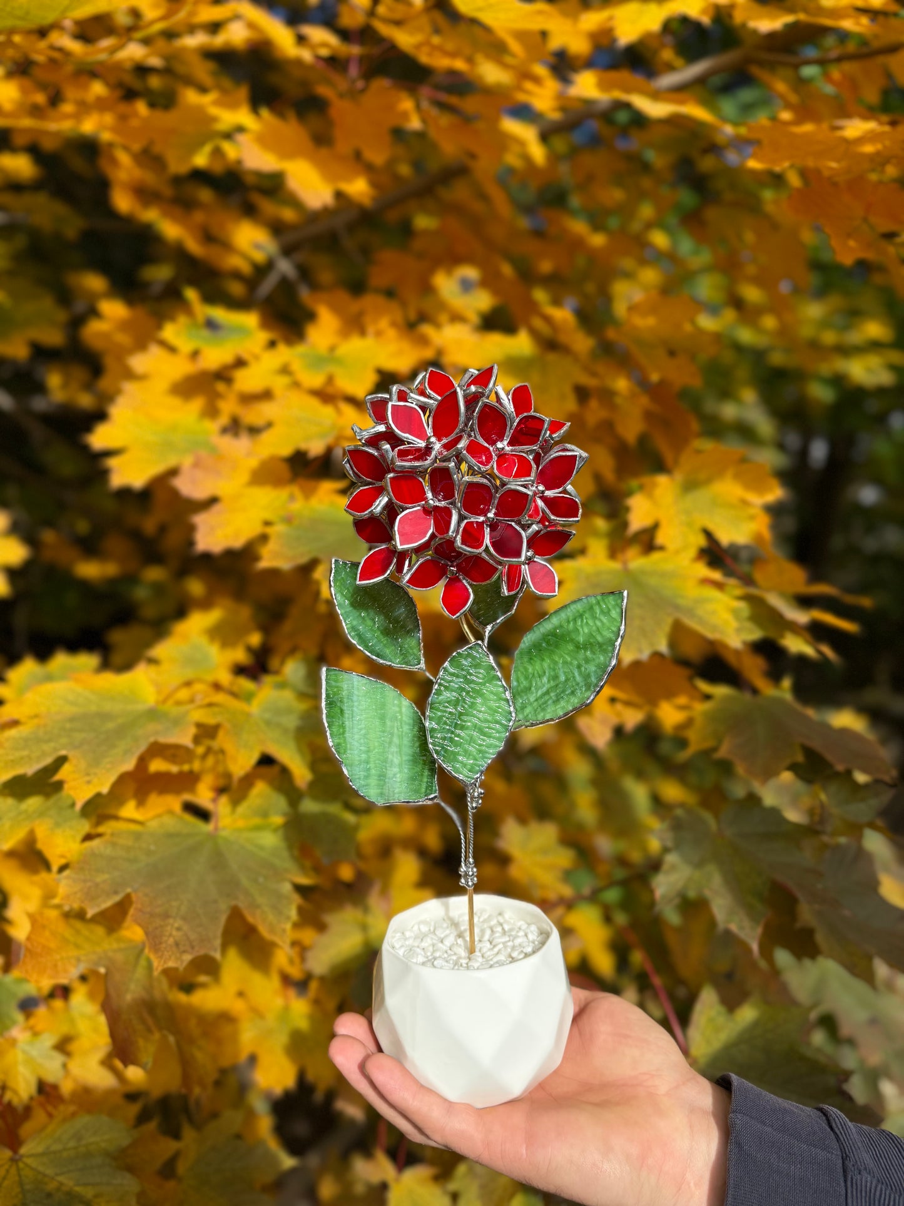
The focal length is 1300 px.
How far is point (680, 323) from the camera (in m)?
0.874
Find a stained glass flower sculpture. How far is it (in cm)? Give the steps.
Pixel: (482, 557)
Edge pixels: (472, 897), (482, 369)
Size in pixels = √((482 − 472)² + (897 − 369)²) = 528 px
Physical size ≈ 24.3 cm
Distance from the camera = focal length × physical size / size in pixels = 1300 × 24.3 / 528 = 59.8 cm
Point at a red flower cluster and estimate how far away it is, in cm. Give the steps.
Pixel: (460, 487)
Edge pixels: (366, 405), (555, 552)
Size in pixels = √((555 − 366)² + (552 − 405)²) = 239 px
Physical size ≈ 10.8 cm
Distance from the camera = focal length × physical size / size in pixels = 1300 × 10.8 / 239 = 58.7 cm
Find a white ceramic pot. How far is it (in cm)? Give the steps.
Pixel: (475, 1011)
Edge pixels: (374, 984), (567, 1037)
Size in pixels = √((567 − 374)² + (1037 − 984)²) = 200 px
Physical size ≈ 9.0 cm
Distance from the camera = focal length × physical size / size in pixels = 1300 × 9.0 / 200 = 58.5 cm
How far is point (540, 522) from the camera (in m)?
0.599
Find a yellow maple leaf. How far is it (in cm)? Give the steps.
Pixel: (657, 596)
Edge pixels: (560, 567), (746, 628)
Size in pixels = √((746 − 560)² + (628 − 567)²) = 196 px
Physical size ≈ 11.5 cm
Distance from the camera = focal length × physical size / size in pixels = 1300 × 11.5 / 196 = 76.3 cm
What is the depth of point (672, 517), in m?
0.816
